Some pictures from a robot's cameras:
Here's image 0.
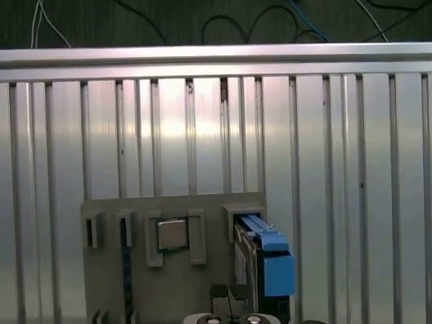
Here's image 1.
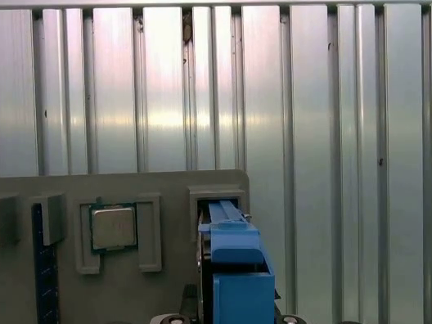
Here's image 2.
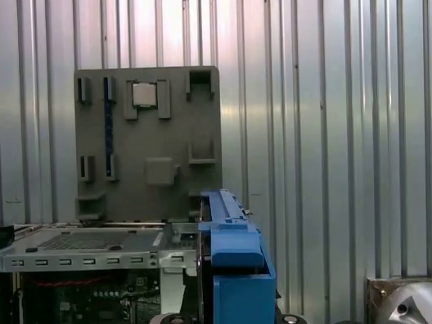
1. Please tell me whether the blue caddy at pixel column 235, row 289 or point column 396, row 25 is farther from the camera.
point column 396, row 25
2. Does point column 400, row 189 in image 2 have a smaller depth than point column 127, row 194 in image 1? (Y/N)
N
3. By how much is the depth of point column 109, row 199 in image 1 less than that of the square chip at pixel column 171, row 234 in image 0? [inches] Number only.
4.0
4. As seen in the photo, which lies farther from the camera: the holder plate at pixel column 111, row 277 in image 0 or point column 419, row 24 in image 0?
point column 419, row 24 in image 0
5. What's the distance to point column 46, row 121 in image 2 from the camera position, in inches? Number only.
18.3
